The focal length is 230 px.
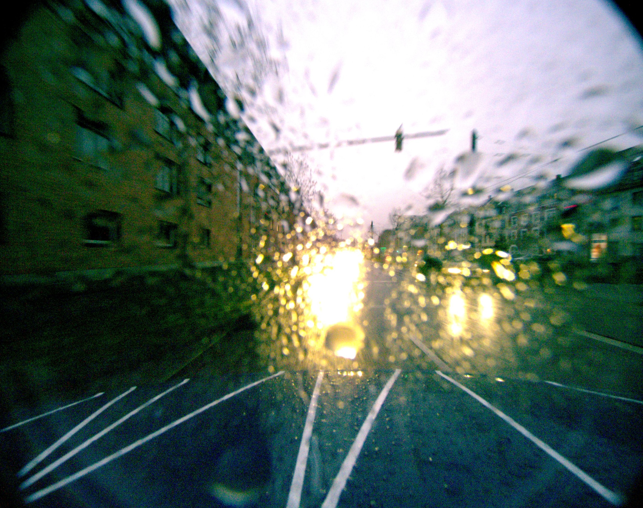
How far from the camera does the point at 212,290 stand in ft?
28.9

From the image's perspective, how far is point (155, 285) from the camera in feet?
31.2

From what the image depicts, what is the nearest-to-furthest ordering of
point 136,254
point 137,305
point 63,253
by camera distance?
point 137,305
point 63,253
point 136,254

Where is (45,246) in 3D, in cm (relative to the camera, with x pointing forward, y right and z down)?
(781, -961, -35)

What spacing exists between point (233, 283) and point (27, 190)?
720cm

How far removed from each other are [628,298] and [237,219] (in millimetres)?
24390

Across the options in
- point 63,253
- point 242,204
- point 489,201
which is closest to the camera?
point 63,253

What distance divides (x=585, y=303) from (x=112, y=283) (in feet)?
55.2

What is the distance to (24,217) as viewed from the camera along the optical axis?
7.27 m

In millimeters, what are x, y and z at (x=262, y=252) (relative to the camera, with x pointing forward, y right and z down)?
(30289, -8082, -495)

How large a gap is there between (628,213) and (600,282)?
1473 inches

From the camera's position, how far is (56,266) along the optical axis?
8135mm

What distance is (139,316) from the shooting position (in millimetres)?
5147

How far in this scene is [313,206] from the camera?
3058 centimetres

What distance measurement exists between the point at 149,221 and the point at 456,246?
84.5 m

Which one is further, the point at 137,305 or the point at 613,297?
the point at 613,297

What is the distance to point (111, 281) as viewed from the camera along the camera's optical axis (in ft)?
33.0

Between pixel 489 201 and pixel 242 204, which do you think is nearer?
pixel 242 204

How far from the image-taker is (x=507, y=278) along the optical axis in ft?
36.1

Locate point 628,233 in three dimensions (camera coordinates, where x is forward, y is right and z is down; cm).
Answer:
(3114, 4224, -312)

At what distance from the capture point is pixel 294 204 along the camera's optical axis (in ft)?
61.1

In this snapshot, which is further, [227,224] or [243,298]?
[227,224]

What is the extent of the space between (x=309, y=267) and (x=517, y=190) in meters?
65.4
